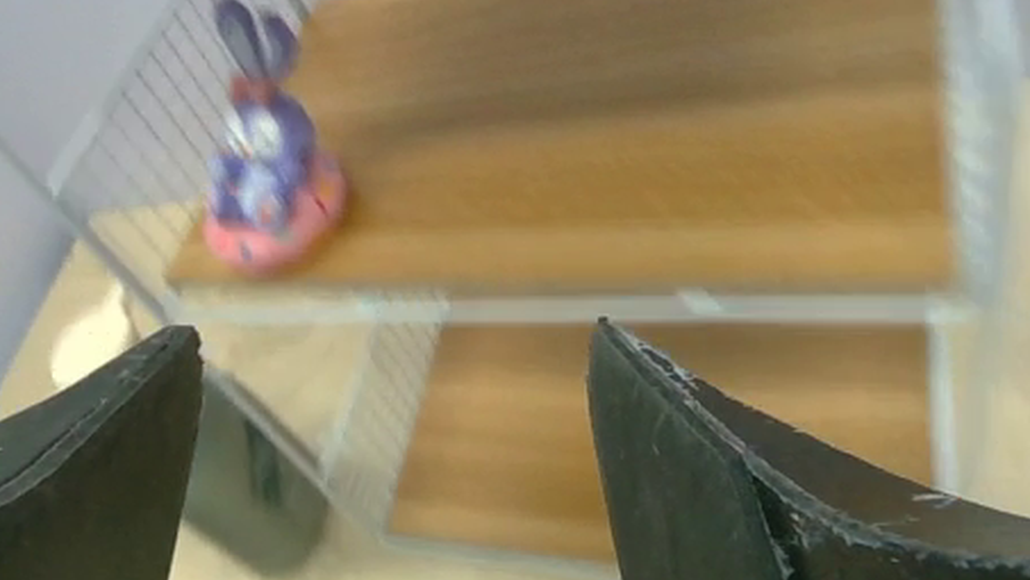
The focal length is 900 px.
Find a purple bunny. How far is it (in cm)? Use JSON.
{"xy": [267, 155], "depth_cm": 34.3}
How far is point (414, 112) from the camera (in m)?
0.383
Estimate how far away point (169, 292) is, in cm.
38.2
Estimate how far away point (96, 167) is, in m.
0.359
